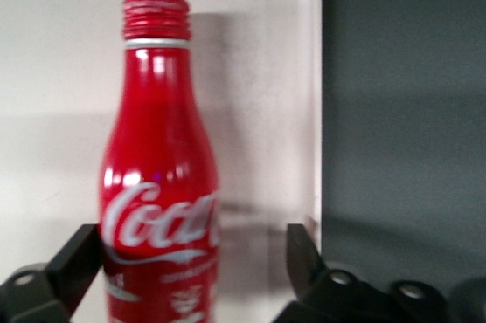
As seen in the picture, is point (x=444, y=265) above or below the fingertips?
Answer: below
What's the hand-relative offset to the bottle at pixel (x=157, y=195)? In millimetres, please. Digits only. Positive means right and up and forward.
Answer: (-11, 25, -21)
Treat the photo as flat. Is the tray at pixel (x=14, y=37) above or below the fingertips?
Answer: above
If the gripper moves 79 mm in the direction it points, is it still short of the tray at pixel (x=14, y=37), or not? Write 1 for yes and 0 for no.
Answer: 0
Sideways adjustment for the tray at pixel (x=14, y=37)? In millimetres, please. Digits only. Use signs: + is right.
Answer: -109
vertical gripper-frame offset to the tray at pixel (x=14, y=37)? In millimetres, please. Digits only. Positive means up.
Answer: 94
